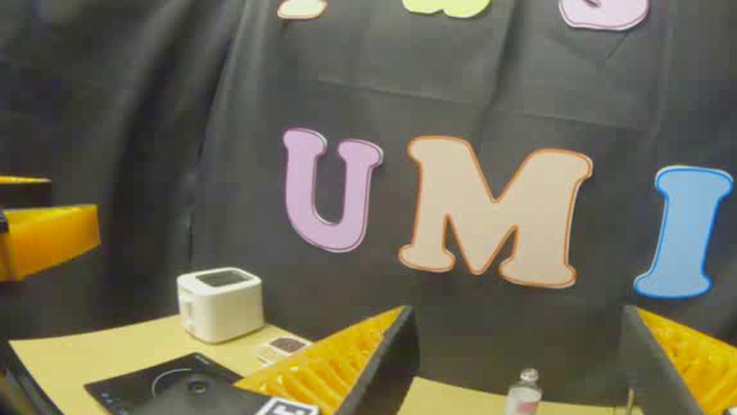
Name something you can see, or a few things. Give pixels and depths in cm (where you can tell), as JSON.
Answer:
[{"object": "small bottle", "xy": [521, 406], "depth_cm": 62.0}, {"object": "induction cooktop", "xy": [152, 382]}, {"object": "white appliance", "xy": [221, 303], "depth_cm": 89.4}]

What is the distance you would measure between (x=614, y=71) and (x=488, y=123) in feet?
0.880

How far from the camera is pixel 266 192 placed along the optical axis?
999mm

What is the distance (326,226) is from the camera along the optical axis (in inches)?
36.18

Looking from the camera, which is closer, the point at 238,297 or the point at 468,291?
the point at 468,291

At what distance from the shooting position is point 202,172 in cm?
111.2

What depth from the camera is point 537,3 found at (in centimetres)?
66.7

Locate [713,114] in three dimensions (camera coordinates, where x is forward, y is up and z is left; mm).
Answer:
(528, 173, -604)

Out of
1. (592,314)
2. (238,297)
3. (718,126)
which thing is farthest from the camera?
(238,297)

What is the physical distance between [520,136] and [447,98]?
0.171 metres

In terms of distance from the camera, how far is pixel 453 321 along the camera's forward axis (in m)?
0.832

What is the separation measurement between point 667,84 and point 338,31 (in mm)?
722

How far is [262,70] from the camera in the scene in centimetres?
98.9

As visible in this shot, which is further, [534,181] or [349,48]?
[349,48]

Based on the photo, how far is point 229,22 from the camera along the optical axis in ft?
3.460

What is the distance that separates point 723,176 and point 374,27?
804mm

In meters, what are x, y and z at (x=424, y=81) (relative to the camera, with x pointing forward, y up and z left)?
(0.792, 0.285, -0.104)

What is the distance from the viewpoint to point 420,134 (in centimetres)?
80.9
